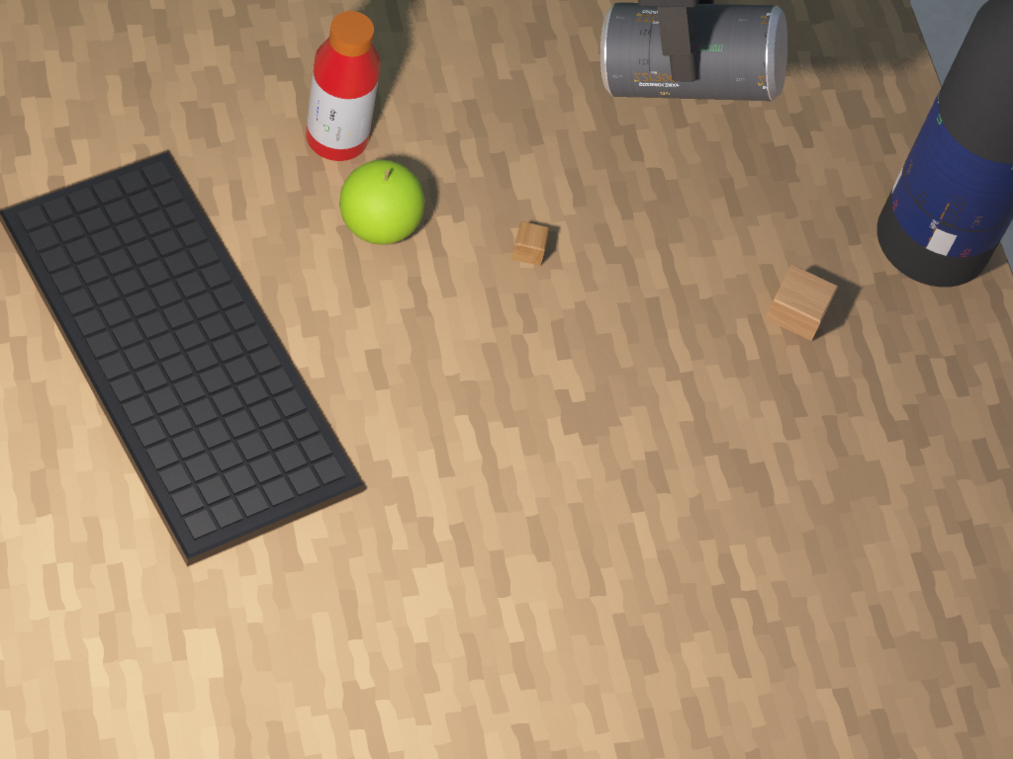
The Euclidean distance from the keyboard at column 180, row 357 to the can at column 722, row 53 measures forty-two centimetres.
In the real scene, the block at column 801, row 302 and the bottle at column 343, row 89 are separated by thirty-six centimetres, point to point.
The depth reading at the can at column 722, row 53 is one hundred sixty-five centimetres.
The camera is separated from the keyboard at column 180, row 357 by one hundred sixty-four centimetres.
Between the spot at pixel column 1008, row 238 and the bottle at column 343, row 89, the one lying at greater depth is the spot at pixel column 1008, row 238.
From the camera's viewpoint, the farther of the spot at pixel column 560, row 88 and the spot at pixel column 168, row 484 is the spot at pixel column 560, row 88.
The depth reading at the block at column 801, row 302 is one hundred seventy-two centimetres.
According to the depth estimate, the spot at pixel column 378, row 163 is one hundred seventy centimetres from the camera.
